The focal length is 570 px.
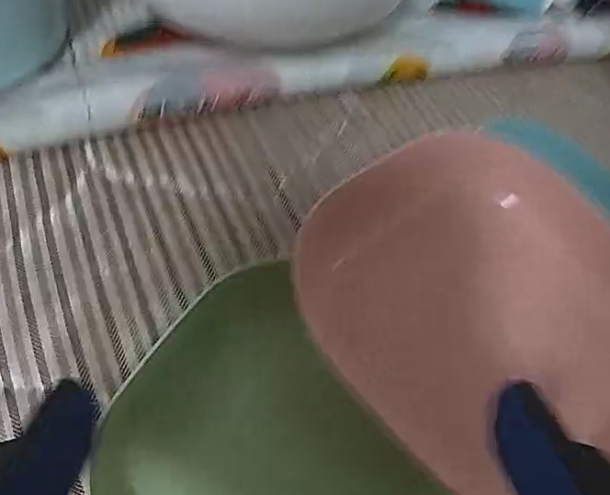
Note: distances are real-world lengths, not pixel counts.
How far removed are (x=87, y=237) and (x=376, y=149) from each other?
155 millimetres

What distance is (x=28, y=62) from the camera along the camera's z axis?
26.9 centimetres

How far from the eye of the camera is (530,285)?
22.1 centimetres

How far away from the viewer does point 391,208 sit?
214mm

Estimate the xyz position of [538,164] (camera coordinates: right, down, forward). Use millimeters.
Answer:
(102, -36, 230)

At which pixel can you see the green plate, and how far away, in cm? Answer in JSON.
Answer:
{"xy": [276, 478], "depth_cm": 19.1}

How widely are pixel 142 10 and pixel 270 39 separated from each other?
0.364 ft

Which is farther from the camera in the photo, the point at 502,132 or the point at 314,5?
the point at 502,132

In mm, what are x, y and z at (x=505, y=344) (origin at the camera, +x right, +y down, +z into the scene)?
(77, 38, 206)

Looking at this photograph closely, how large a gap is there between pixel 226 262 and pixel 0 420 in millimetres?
116

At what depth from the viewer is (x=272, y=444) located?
0.197 metres

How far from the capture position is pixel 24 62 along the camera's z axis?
0.871 feet

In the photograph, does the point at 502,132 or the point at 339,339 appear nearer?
the point at 339,339

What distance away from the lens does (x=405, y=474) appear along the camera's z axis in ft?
0.646

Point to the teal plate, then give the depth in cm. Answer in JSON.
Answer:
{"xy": [606, 185], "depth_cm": 28.7}

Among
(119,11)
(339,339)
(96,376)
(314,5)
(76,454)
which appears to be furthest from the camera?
(119,11)

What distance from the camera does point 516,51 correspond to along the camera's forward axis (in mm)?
356

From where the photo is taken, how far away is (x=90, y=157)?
260 mm

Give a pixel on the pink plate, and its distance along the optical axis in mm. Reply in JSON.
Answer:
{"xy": [487, 304], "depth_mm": 213}

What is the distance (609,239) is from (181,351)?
18.0 cm
